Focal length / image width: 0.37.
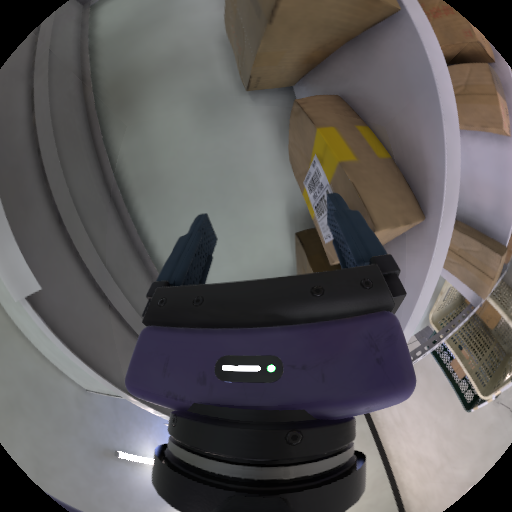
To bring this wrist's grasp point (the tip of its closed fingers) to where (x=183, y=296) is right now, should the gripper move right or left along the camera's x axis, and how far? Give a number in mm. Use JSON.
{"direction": "left", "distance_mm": 39}

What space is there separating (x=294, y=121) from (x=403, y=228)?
0.176 m

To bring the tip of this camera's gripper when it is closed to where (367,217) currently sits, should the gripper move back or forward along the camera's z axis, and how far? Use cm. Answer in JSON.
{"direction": "back", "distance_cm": 2.0}

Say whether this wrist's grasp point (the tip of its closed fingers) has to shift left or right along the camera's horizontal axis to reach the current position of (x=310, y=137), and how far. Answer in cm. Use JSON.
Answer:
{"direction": "right", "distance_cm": 5.0}

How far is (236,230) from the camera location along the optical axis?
0.437 m

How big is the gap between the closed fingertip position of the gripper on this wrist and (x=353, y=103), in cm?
18.2

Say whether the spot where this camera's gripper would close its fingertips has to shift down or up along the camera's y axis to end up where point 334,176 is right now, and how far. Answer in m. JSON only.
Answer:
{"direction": "up", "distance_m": 0.043}

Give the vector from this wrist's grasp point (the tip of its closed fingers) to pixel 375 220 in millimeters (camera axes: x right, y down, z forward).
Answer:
(83, 4, -24)

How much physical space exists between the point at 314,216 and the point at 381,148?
0.422ft

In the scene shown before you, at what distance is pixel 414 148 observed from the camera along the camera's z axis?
107 millimetres

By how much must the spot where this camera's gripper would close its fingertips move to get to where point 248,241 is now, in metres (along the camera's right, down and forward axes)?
(-0.028, -0.003, 0.305)

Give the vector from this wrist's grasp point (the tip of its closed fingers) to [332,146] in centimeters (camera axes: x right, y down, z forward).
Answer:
(6.0, -6.8, -0.6)

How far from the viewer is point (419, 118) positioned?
0.277 feet

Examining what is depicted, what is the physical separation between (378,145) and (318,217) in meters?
0.119

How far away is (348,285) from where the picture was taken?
59 millimetres

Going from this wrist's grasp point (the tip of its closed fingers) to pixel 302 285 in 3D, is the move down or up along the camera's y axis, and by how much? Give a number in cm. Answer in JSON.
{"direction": "down", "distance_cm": 4.1}

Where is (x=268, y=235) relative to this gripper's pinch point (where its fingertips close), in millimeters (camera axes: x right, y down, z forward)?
(20, -18, 303)

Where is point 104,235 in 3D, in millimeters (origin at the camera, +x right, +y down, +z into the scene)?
(-299, -40, 293)

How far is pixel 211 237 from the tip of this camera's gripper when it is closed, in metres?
0.049

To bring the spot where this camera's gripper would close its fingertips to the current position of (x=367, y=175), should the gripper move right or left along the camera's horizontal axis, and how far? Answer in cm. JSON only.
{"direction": "right", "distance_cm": 8.6}
